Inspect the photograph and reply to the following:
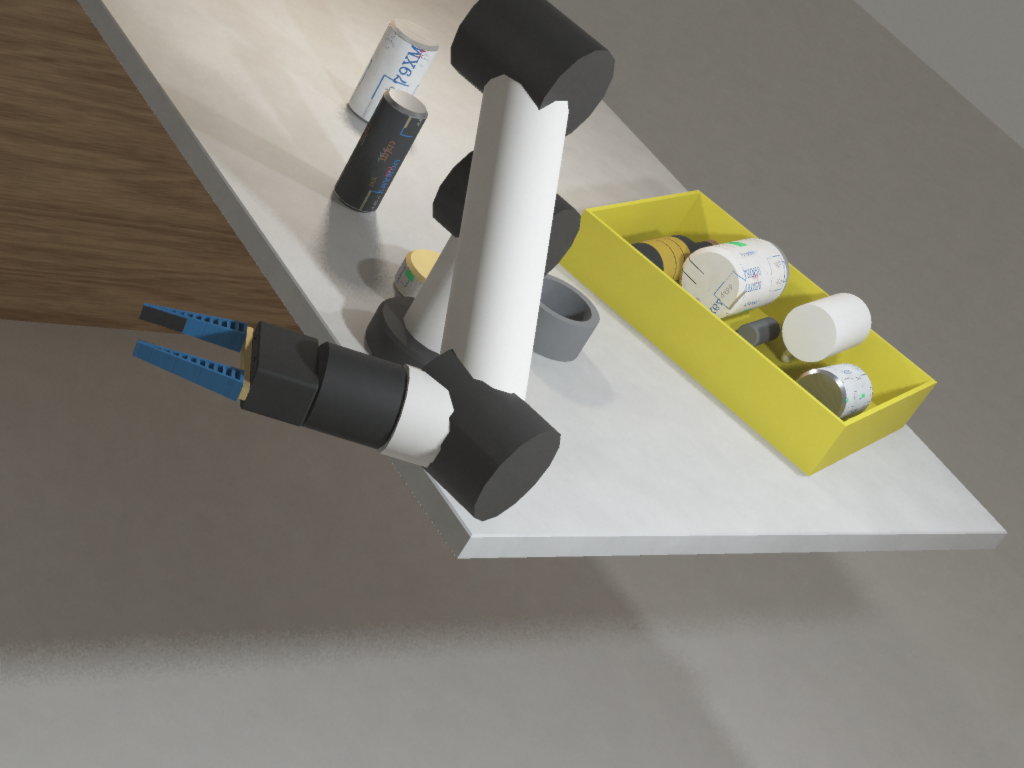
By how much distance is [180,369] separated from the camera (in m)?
1.389

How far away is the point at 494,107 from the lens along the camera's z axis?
60.54 inches

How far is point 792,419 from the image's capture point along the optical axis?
205.9 cm

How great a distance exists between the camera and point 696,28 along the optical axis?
6.055 metres

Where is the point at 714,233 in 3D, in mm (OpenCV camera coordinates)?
(264, -196, 2398)

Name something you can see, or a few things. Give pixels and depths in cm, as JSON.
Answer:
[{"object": "mug", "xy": [825, 327], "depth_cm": 219.0}]

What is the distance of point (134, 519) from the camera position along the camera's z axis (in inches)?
100.43

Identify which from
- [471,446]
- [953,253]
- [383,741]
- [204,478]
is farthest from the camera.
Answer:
[953,253]

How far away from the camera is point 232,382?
139.0 centimetres

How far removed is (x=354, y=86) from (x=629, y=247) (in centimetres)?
43.6

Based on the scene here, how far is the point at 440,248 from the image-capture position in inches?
81.01

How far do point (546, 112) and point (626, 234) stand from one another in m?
0.774

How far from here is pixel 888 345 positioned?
229.6 cm

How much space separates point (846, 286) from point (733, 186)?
0.433m

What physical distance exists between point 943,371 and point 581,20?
1.620m

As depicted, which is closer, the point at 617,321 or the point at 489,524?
the point at 489,524

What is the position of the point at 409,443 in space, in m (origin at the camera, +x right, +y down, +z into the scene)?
(-0.080, 0.047, 1.443)

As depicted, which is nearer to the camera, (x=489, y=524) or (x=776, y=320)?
(x=489, y=524)
